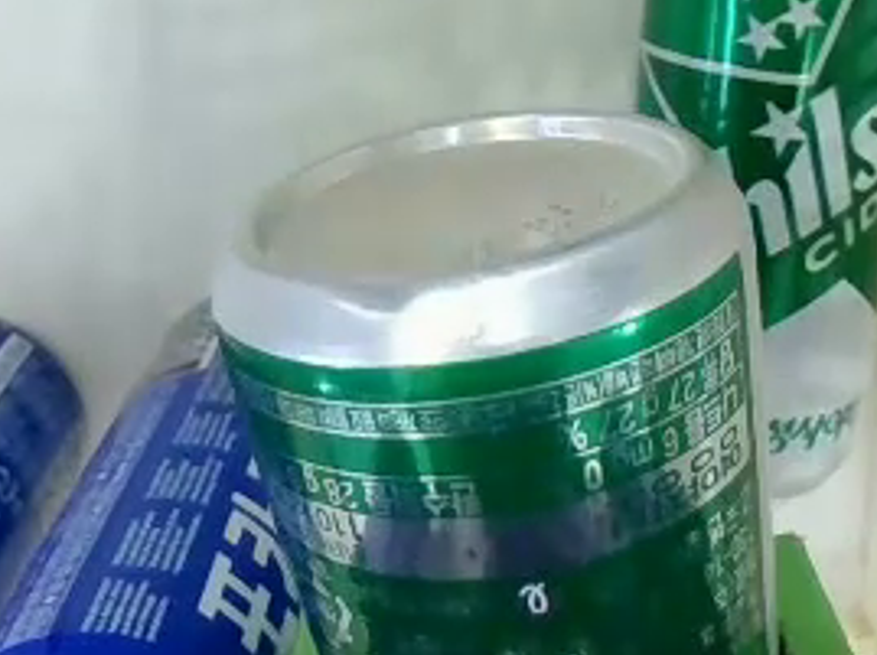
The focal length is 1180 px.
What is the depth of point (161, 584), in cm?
14.8
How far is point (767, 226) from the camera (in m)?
0.199
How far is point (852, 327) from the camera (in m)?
0.211
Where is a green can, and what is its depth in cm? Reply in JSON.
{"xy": [529, 558], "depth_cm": 9.8}
